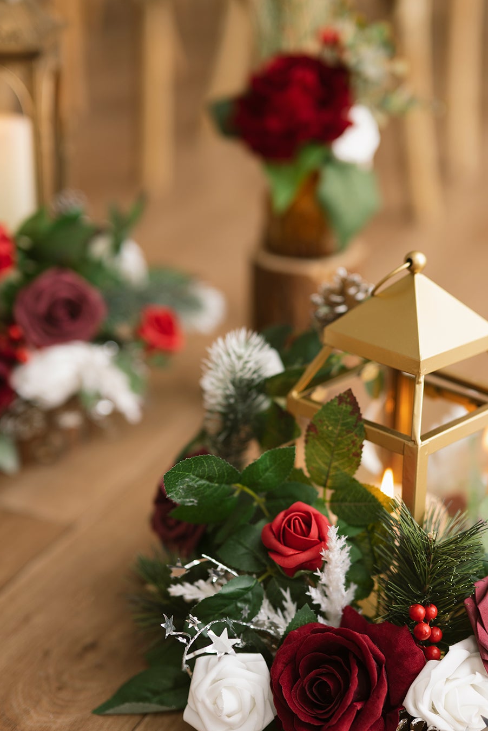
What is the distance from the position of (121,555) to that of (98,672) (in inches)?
8.0

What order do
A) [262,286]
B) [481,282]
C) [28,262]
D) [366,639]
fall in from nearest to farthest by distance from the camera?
[366,639]
[28,262]
[262,286]
[481,282]

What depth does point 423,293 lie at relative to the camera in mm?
806

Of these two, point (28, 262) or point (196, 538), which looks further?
point (28, 262)

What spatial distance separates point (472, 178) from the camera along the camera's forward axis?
7.57 feet

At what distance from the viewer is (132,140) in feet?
8.31

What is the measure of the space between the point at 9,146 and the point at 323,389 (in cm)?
63

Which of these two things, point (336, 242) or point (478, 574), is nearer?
point (478, 574)

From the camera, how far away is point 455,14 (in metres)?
2.23

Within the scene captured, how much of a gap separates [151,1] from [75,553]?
4.91ft

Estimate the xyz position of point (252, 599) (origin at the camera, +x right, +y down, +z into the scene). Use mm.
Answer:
(7, 197, 799)

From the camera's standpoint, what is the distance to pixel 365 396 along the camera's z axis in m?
0.97

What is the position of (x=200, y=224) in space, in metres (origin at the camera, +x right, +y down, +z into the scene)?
(-0.09, -0.30, 2.09)

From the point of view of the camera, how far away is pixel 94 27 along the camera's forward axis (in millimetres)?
3538

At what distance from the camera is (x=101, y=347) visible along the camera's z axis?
4.28ft

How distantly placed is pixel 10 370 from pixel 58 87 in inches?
16.2

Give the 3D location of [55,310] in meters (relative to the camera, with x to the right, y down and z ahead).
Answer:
(-0.24, -0.07, 1.23)

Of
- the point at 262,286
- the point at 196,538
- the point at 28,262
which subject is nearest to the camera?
the point at 196,538

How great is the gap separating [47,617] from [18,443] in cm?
34

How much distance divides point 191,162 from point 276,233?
3.27 ft

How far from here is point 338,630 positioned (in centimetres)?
75

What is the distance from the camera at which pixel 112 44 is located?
3.44 metres

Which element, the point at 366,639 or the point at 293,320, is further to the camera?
the point at 293,320
